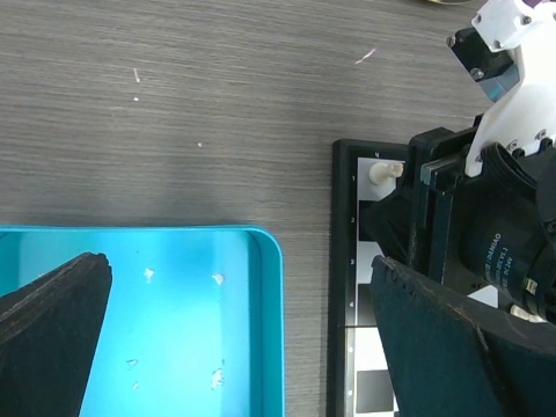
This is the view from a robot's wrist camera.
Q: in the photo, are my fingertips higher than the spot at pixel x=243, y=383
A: Yes.
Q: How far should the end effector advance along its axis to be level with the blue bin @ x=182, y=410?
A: Something like 1.5 cm.
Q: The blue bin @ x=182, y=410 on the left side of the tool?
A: yes
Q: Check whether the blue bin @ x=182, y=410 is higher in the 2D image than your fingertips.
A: No.
